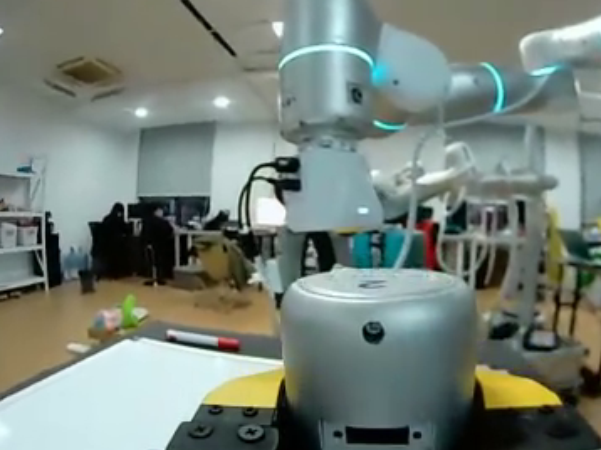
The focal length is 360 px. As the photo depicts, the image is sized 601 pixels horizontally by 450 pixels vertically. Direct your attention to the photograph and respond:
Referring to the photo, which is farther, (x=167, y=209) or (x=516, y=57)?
(x=167, y=209)

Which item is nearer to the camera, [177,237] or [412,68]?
[412,68]

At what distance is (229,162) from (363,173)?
506.0 centimetres

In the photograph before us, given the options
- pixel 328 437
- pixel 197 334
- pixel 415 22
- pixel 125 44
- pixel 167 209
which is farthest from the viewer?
pixel 167 209

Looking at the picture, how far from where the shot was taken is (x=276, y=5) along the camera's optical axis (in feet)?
8.14

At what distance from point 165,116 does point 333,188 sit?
559.6 cm

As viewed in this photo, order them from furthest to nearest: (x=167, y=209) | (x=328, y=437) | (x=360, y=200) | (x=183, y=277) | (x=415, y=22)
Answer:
(x=167, y=209), (x=183, y=277), (x=415, y=22), (x=360, y=200), (x=328, y=437)

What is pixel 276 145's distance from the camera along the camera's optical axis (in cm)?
505.0

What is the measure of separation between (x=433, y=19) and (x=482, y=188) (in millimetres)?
1800

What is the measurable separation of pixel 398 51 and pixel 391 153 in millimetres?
4565

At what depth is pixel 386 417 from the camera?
2.70 inches

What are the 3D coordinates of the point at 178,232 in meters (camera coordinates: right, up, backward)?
(-1.790, -0.109, -4.986)

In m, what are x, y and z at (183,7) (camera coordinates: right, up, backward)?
(-1.068, 1.730, -2.427)

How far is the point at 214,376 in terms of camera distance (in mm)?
437

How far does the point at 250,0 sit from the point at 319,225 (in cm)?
275.8

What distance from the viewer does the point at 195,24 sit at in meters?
2.72

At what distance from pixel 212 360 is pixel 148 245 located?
4.81m

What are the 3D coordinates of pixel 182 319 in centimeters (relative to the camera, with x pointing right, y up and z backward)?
(-114.9, -87.0, -315.9)

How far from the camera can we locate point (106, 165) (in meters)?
5.11

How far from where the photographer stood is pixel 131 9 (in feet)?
7.66

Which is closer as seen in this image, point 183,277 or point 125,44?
point 125,44

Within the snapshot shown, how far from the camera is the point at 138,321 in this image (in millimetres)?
2437

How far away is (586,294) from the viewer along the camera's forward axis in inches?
110.61
